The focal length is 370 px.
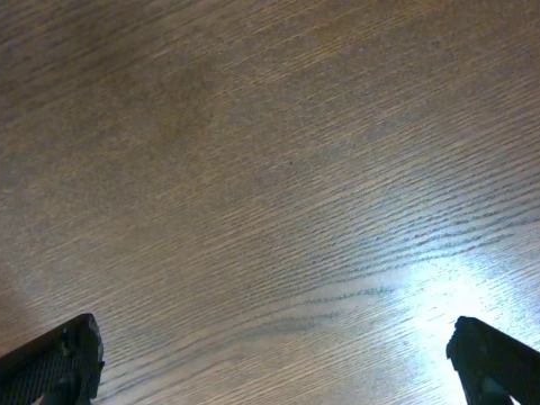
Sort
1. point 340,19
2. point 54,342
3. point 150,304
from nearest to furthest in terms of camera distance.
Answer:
point 54,342, point 340,19, point 150,304

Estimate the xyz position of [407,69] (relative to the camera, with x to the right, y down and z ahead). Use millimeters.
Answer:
(71, -69, 187)

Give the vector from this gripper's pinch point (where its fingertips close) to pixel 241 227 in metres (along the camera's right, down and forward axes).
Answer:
(-0.017, -0.021, 0.105)

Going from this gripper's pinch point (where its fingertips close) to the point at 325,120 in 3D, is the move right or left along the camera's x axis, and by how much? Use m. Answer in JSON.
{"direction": "right", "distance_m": 0.028}

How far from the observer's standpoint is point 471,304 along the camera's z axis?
216 millimetres

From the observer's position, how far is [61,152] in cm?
18.7

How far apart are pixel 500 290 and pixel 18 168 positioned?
27.8 centimetres

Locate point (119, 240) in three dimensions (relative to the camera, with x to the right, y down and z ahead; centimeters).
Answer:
(-8.1, 2.0, 19.8)

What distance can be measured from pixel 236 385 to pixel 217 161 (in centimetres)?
13.4

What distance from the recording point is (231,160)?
0.192 meters

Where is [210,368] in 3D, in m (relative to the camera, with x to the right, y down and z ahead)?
(-0.035, 0.098, 0.216)

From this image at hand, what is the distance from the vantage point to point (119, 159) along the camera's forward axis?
0.620 ft

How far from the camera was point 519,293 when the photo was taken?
216mm

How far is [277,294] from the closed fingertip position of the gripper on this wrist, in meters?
0.115

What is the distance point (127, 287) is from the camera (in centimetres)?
20.3

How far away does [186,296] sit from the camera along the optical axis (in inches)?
8.12

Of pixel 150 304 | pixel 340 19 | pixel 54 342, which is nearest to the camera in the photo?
pixel 54 342

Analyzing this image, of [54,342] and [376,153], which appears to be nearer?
[54,342]

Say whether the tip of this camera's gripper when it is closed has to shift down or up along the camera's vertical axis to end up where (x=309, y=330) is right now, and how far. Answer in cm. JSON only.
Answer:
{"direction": "down", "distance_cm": 4.1}

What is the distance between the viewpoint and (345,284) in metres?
0.209

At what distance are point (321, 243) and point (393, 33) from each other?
4.56 inches

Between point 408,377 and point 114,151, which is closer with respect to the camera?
point 114,151

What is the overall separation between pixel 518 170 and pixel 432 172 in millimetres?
50

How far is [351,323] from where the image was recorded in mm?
215

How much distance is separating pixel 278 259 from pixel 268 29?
4.72 inches
